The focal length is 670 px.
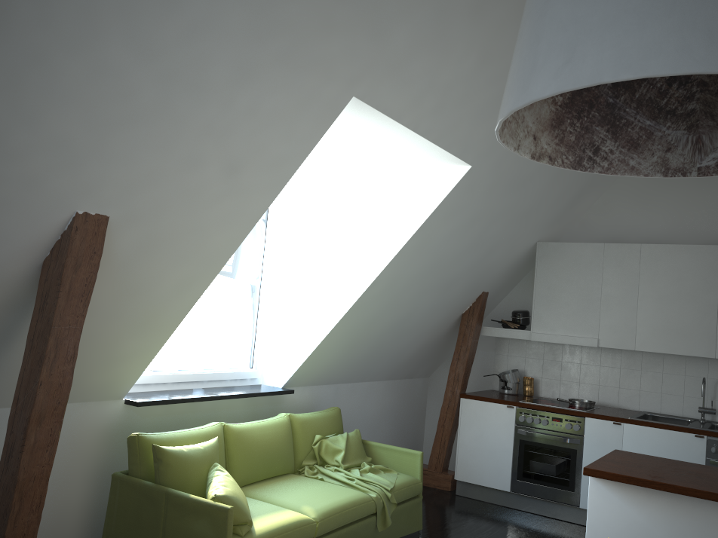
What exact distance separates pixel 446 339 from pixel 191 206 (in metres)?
4.00

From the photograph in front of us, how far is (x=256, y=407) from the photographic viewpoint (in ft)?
15.7

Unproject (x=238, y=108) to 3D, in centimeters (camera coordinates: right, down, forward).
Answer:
(-50, -67, 280)

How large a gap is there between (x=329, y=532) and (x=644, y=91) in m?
3.09

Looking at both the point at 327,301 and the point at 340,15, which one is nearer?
the point at 340,15

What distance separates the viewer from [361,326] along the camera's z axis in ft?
16.8

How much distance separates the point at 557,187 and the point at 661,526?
3090 millimetres

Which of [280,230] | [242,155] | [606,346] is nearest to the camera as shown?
[242,155]

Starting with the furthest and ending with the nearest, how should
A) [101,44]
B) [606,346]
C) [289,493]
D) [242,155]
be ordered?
[606,346], [289,493], [242,155], [101,44]

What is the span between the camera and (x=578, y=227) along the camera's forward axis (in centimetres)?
642

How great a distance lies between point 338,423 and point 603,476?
2.30m

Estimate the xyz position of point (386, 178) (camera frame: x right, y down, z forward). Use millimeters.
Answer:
(195, -643, 4726)

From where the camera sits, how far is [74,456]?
3586 mm

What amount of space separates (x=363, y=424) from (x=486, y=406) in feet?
3.63

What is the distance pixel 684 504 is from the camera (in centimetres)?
303

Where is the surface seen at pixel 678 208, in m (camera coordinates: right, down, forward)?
(2.86, -0.54, 5.96)

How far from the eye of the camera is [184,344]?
82.6 ft

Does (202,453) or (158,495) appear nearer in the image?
(158,495)

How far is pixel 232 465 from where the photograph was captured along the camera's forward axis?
4058 millimetres

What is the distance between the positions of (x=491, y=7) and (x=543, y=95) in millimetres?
2444

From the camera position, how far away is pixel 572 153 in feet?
5.29

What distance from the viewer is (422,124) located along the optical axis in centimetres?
370

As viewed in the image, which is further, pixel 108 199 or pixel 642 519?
pixel 642 519
